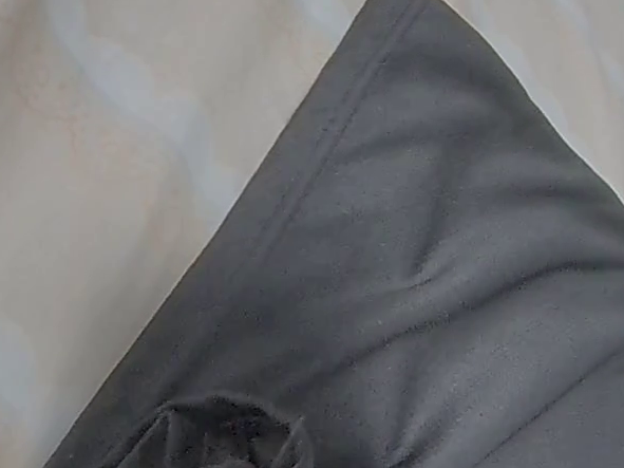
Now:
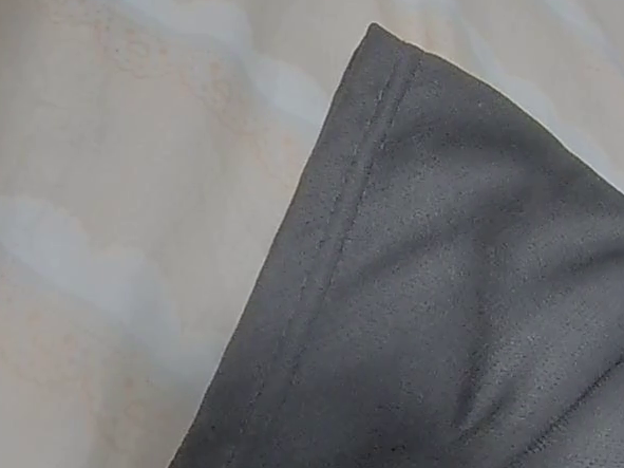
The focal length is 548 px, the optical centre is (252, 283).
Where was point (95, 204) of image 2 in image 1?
[164, 56]
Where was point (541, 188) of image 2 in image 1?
[504, 124]
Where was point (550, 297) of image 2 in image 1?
[495, 208]
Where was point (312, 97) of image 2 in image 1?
[338, 13]
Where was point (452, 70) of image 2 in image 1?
[453, 15]
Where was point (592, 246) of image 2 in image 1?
[537, 180]
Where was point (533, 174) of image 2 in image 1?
[500, 112]
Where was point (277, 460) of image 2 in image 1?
[275, 269]
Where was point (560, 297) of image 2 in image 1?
[502, 210]
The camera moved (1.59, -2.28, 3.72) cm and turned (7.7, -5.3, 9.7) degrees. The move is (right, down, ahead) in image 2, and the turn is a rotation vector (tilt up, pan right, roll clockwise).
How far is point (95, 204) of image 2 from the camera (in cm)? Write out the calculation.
In image 1: (164, 56)
Lens distortion: too large to triangulate
Estimated depth ≈ 12.3 cm
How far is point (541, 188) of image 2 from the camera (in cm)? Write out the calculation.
In image 1: (504, 124)
Lens distortion: too large to triangulate
Estimated depth ≈ 15.7 cm
